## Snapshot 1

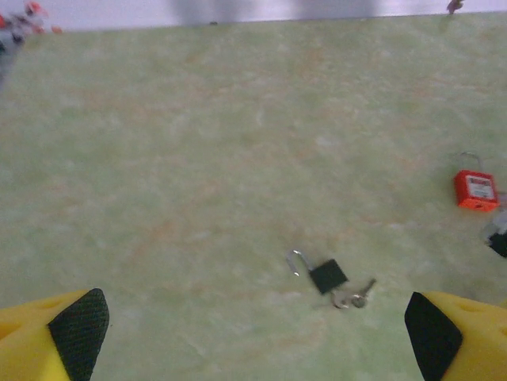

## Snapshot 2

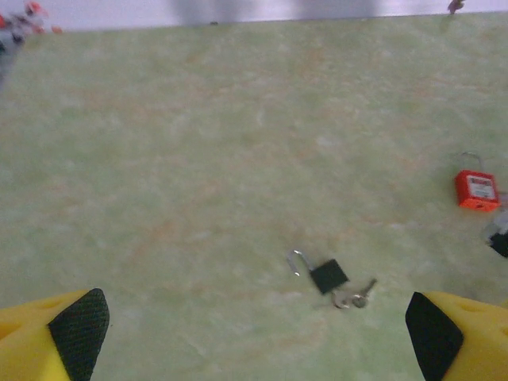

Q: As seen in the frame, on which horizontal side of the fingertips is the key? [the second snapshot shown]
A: right
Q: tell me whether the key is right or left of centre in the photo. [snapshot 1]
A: right
